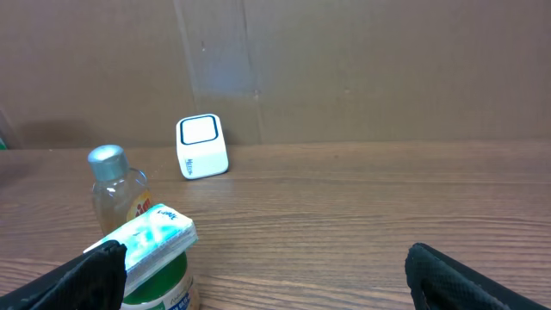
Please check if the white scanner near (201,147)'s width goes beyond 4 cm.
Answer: Yes.
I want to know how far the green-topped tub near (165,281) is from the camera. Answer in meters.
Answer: 0.230 m.
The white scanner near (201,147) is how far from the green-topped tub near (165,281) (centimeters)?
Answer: 31.7 cm.
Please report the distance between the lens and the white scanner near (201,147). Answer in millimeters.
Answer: 521 mm.
